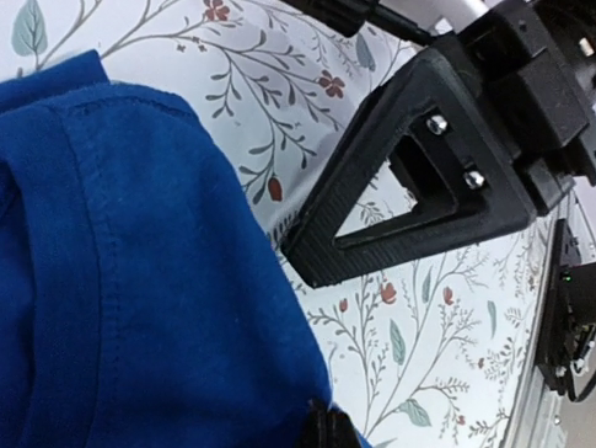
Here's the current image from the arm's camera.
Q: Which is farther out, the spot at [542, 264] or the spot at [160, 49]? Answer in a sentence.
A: Of the spot at [542, 264] and the spot at [160, 49], the more distant from the viewpoint is the spot at [542, 264].
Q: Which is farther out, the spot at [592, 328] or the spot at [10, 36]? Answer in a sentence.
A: Of the spot at [592, 328] and the spot at [10, 36], the more distant from the viewpoint is the spot at [592, 328].
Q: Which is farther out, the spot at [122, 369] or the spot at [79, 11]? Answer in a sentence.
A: Of the spot at [122, 369] and the spot at [79, 11], the more distant from the viewpoint is the spot at [79, 11].
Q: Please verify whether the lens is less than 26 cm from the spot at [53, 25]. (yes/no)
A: yes
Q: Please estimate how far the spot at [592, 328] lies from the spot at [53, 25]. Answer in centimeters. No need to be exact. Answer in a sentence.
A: The 3D distance between the spot at [592, 328] and the spot at [53, 25] comes to 54 cm.
